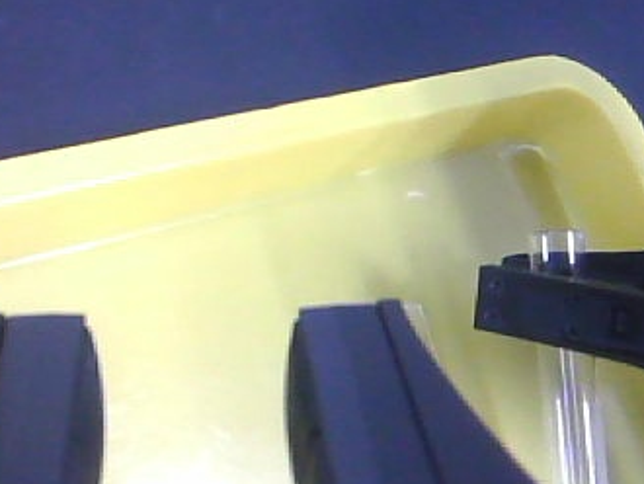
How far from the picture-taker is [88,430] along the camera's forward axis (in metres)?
0.097

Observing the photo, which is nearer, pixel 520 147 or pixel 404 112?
pixel 404 112

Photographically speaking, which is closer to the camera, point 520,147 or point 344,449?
point 344,449

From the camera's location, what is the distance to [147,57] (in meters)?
0.347

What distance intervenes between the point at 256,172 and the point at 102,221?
0.057 m

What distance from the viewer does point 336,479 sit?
3.33 inches

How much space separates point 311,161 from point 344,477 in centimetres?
26.5

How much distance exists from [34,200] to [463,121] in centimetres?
17.6

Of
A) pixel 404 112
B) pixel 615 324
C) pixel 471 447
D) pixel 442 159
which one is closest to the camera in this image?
pixel 471 447

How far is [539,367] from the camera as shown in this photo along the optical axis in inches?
15.25

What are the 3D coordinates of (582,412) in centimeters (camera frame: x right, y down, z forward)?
(9.7, 6.3, 39.1)

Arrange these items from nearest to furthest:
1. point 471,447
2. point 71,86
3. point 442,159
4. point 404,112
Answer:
point 471,447, point 71,86, point 404,112, point 442,159

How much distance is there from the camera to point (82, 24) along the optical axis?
0.339m

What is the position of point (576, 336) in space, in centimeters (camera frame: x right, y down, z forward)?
(7.2, 2.6, 29.5)

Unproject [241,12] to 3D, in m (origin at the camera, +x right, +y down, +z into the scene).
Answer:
(-0.031, -0.090, 0.373)

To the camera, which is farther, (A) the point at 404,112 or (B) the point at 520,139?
(B) the point at 520,139

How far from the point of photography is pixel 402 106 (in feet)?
1.170

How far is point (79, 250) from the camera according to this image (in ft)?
1.022

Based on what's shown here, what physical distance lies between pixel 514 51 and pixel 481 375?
0.150m

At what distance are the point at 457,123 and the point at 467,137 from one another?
1.4 centimetres

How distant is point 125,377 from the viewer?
310 mm

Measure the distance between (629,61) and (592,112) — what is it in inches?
3.58

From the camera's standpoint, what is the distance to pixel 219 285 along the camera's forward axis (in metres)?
0.335
